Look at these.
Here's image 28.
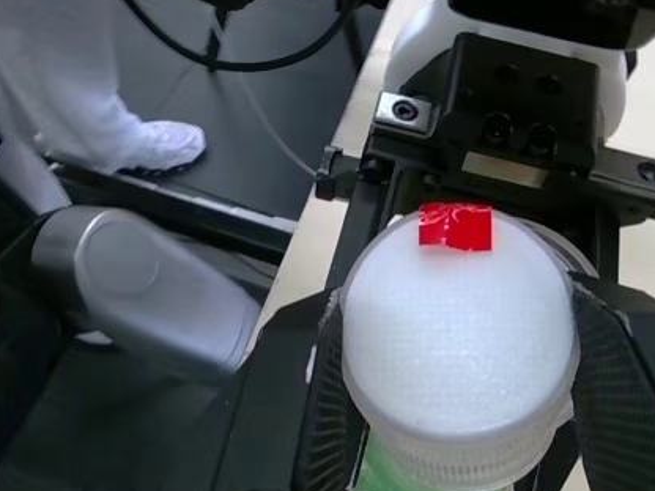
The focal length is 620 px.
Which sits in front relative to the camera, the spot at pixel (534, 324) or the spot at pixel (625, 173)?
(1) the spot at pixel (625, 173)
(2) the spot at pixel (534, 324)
(2)
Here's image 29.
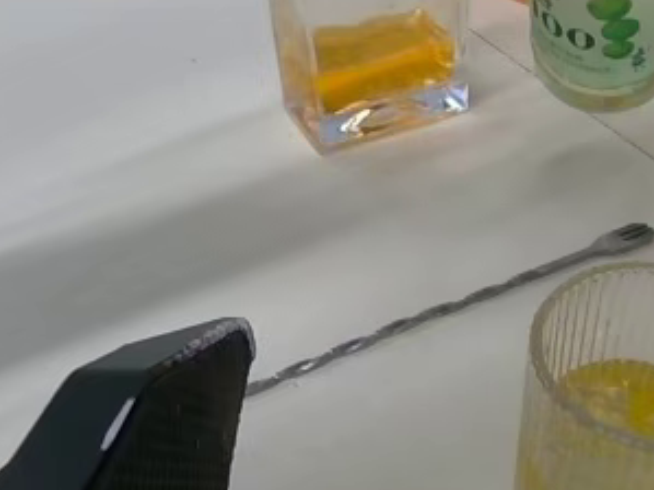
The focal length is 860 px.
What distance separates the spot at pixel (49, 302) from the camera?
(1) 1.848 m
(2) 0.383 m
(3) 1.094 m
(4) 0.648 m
(2)
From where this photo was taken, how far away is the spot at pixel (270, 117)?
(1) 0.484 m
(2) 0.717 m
(1)
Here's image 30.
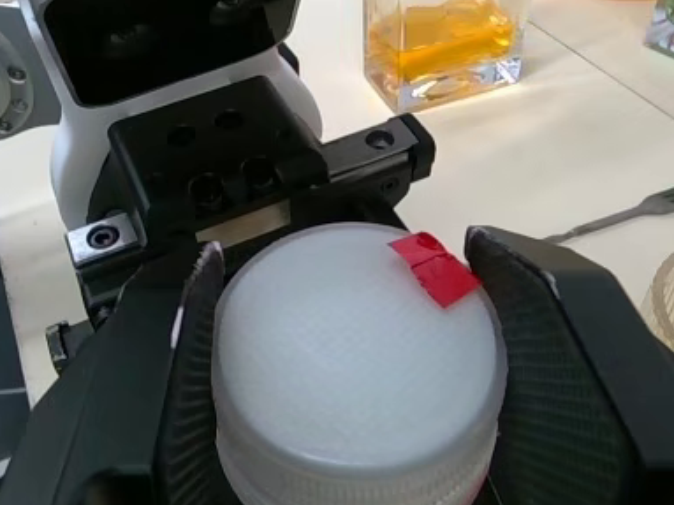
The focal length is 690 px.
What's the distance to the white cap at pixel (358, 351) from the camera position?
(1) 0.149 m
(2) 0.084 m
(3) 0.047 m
(2)
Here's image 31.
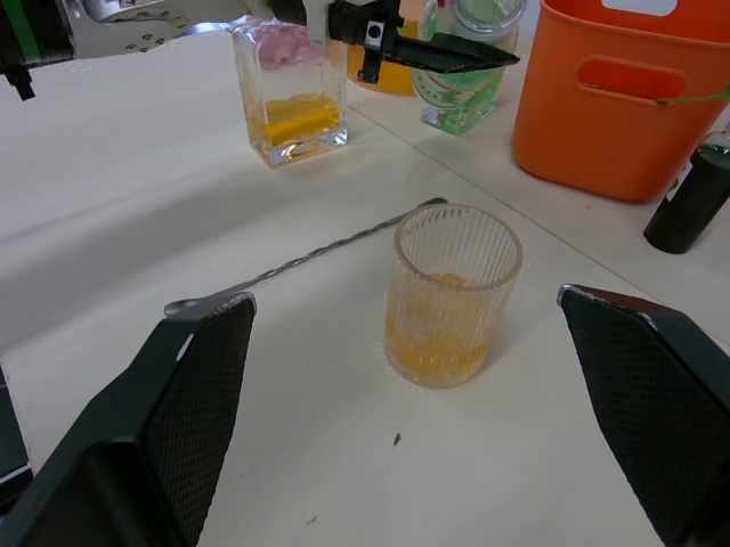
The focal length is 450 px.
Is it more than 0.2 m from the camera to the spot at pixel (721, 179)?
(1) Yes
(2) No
(1)
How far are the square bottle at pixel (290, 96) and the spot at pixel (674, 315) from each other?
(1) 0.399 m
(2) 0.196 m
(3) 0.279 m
(1)
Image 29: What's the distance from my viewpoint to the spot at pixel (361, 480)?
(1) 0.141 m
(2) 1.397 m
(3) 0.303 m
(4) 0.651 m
(3)
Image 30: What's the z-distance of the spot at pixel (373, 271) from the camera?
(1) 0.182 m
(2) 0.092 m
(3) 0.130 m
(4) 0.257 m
(2)
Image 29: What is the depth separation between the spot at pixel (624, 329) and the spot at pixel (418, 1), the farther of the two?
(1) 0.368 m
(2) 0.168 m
(2)
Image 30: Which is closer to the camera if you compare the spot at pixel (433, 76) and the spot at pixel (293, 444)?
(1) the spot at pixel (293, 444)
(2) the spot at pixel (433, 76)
(1)
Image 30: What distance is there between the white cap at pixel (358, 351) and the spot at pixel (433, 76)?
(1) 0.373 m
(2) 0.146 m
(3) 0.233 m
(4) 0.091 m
(1)
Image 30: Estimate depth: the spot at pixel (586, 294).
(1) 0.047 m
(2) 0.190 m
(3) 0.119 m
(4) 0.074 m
(4)
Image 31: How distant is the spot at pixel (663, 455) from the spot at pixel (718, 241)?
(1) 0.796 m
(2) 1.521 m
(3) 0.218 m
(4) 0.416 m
(4)
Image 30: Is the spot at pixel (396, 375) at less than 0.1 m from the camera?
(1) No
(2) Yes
(2)
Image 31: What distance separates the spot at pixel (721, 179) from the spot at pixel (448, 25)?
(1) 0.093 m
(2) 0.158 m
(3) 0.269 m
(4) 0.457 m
(3)
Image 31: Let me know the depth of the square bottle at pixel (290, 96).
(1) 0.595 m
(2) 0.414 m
(2)
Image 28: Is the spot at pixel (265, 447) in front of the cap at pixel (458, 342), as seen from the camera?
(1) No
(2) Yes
(2)
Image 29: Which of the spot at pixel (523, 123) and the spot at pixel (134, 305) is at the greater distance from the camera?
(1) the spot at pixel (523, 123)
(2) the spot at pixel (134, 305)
(1)
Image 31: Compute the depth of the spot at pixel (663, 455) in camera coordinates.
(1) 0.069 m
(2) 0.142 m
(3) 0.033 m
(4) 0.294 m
(1)
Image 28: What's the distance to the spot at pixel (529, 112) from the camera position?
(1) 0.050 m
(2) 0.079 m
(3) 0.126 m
(3)
